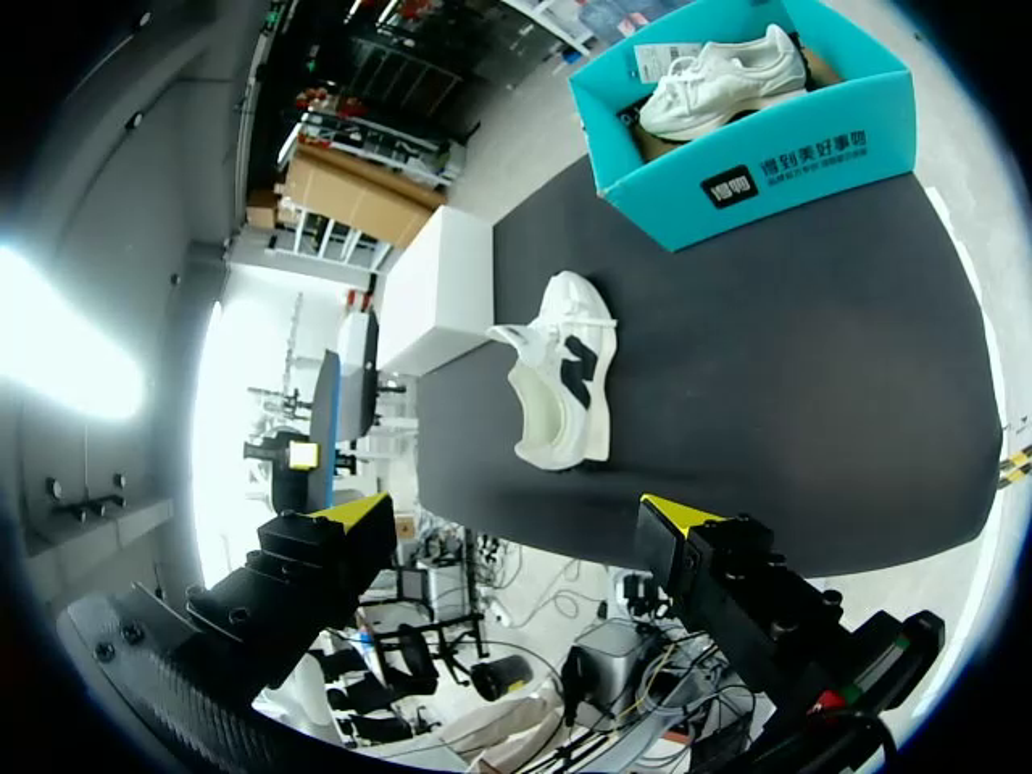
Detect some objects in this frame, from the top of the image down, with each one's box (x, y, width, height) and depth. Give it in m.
brown cardboard box: [297, 145, 150, 65]; 2.853 m
brown cardboard box: [287, 153, 145, 94]; 2.674 m
brown cardboard box: [247, 190, 32, 41]; 3.244 m
white box: [377, 206, 116, 170]; 0.629 m
white sneaker: [487, 271, 129, 200]; 0.441 m
brown cardboard box: [395, 514, 21, 26]; 2.664 m

